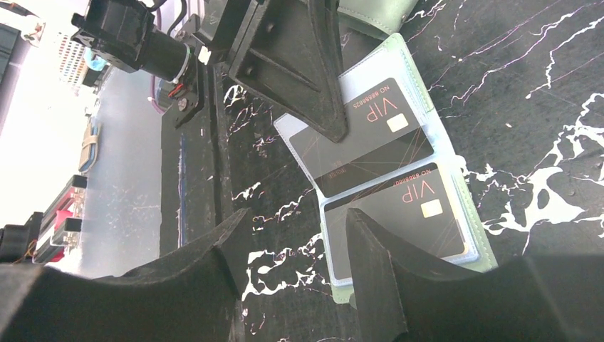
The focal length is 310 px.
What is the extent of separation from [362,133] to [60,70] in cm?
99.2

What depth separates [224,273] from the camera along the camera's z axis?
0.295 ft

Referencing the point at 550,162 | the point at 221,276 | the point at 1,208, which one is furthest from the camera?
the point at 1,208

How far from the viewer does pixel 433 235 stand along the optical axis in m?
0.172

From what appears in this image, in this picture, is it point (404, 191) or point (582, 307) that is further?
point (404, 191)

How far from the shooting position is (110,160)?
0.642 metres

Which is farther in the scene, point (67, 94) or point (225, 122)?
point (67, 94)

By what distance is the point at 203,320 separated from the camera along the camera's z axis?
0.237ft

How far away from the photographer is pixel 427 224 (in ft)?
0.575

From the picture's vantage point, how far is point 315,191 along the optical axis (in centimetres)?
25.0

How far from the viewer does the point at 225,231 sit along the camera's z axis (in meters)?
0.107

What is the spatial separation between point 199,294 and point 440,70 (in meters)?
0.199

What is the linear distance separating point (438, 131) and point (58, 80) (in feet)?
3.433

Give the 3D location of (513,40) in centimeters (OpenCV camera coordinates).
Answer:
(12.2, -7.7, 17.6)

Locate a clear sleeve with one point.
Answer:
(293, 130)

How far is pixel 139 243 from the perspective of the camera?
1.475 feet

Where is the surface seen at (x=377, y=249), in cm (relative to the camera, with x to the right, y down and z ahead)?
(2.2, 2.2, 8.9)

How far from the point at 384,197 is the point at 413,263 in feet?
0.402
